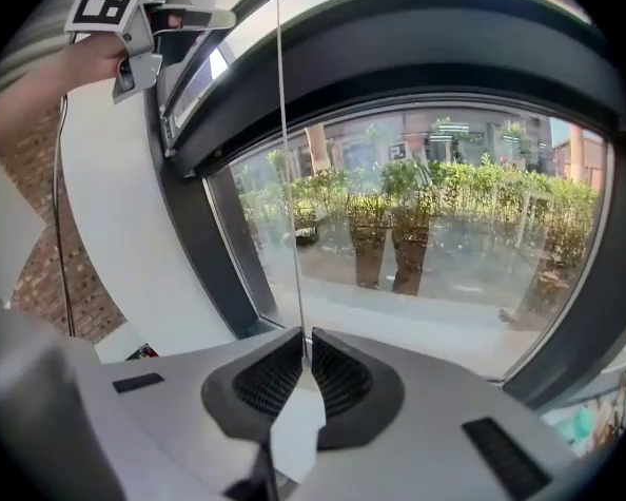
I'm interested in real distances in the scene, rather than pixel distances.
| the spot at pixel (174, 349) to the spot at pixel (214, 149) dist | 60.1cm |
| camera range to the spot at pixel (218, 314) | 50.5cm |
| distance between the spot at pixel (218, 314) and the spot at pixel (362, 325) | 55.7cm |
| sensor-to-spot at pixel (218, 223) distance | 44.4cm |
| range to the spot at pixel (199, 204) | 38.8cm |
